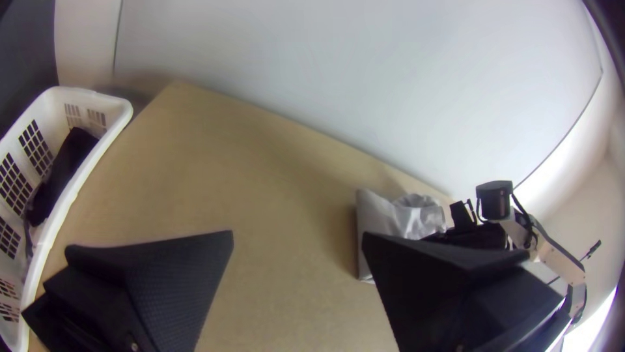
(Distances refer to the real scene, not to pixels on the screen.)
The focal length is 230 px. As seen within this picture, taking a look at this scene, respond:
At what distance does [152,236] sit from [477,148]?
39.39 inches

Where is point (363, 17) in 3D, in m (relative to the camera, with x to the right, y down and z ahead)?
(0.165, -0.401, 0.432)

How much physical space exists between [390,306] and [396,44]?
605 millimetres

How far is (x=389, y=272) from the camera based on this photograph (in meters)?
0.080

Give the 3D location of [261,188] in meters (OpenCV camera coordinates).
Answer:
(-0.063, 0.015, 0.398)

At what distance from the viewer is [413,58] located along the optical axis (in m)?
0.486

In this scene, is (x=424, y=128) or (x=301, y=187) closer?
(x=301, y=187)

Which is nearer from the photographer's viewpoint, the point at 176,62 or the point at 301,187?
the point at 301,187

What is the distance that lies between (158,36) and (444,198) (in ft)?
3.591

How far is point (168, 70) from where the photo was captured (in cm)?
56.3

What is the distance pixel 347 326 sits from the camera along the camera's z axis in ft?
0.973

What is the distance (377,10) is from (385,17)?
0.026m

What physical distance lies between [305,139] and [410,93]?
1.146 feet

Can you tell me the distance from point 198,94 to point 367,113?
0.479 m

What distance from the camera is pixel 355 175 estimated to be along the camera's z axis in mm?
534

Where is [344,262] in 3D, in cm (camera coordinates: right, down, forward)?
(8.4, 14.4, 37.1)

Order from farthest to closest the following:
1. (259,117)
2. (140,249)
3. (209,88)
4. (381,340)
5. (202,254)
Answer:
(209,88), (259,117), (381,340), (202,254), (140,249)

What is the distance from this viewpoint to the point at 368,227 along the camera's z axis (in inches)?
15.61

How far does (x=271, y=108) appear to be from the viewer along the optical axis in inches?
25.82

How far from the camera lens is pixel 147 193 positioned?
0.973ft

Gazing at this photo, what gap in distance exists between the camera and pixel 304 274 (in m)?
0.328

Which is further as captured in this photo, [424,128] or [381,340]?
[424,128]

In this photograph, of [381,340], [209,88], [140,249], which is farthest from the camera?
[209,88]
